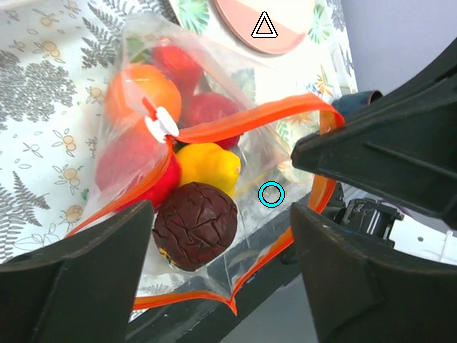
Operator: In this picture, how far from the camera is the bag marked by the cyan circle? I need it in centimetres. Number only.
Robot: 47.4
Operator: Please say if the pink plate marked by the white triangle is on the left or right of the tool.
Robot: right
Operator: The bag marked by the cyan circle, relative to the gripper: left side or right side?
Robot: right
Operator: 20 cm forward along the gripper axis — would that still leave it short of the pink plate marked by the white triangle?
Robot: Yes.
